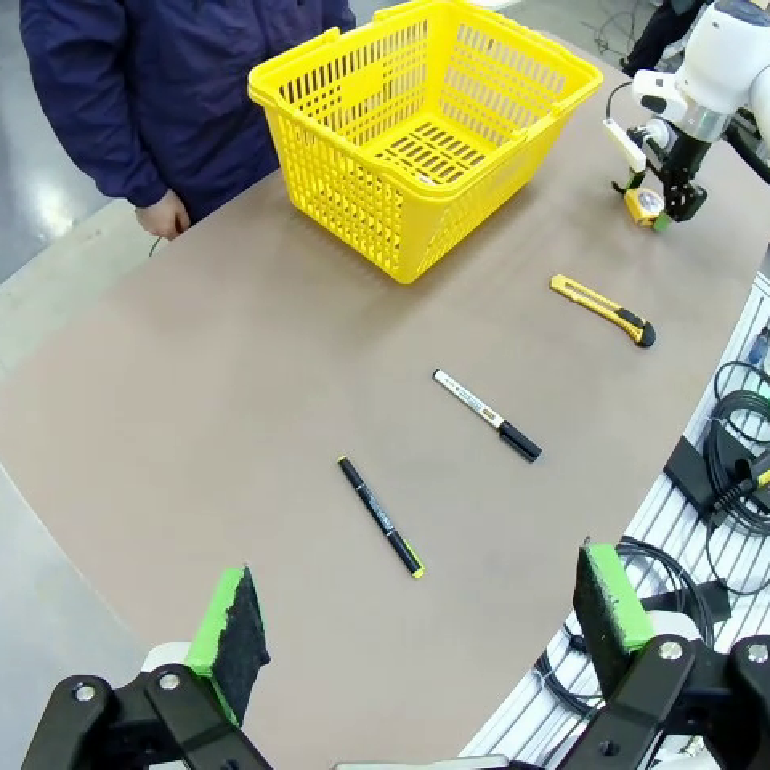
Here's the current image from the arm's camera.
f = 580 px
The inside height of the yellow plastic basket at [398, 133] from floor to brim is 18.4 cm.
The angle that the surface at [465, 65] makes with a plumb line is 5 deg.
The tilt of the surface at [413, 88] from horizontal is 83 deg.
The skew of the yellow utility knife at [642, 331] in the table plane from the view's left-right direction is 34 deg.
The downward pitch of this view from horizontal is 63 deg.
